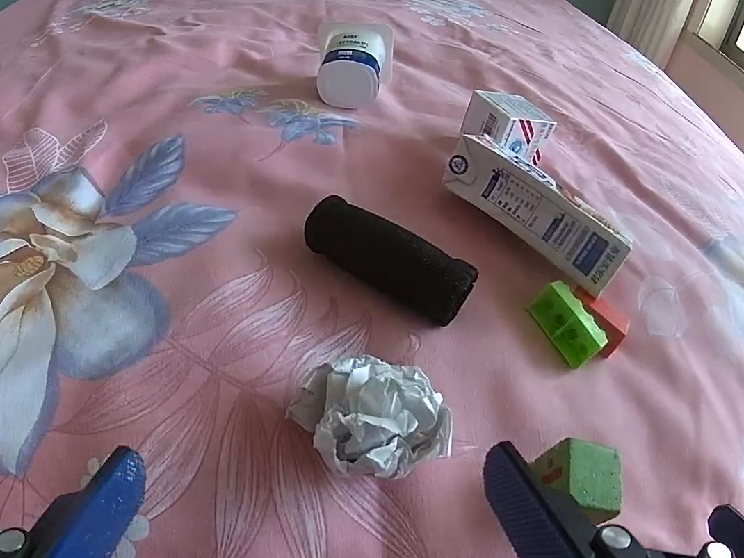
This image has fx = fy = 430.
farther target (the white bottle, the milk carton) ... the white bottle
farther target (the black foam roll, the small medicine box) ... the small medicine box
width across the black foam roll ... 33 mm
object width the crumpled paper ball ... 46 mm
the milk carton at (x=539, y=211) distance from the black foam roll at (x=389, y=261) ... 101 mm
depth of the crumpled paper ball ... 138 mm
